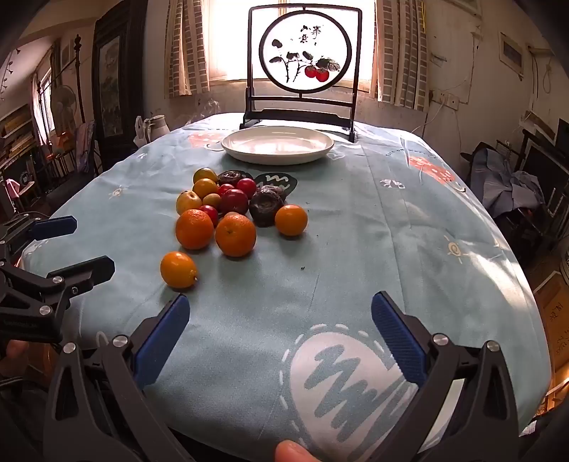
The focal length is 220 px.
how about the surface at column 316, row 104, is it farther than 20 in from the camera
yes

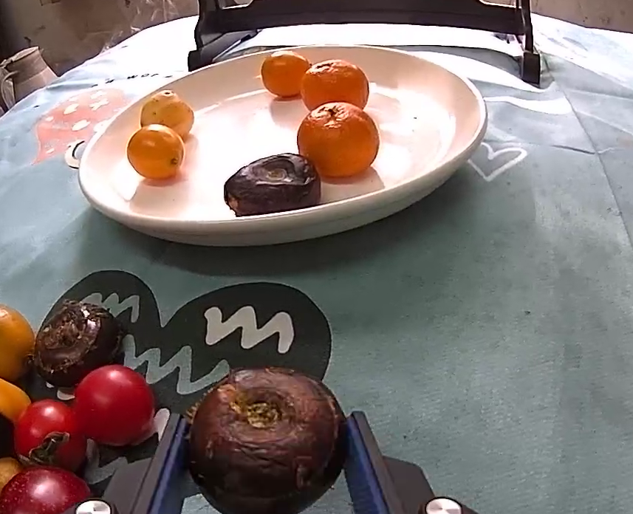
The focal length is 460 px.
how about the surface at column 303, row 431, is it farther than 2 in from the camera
yes

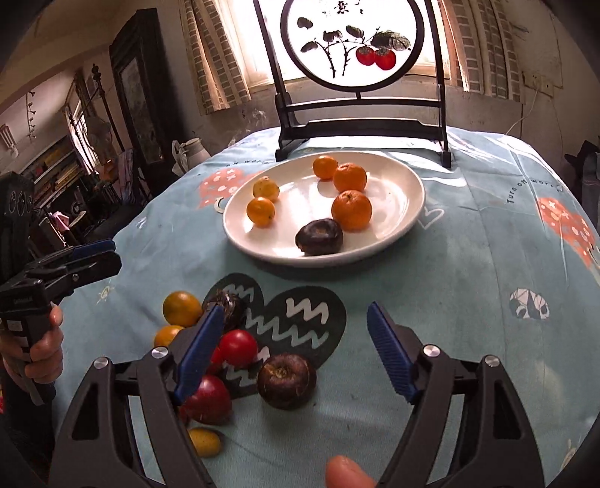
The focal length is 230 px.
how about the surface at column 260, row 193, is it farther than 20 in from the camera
no

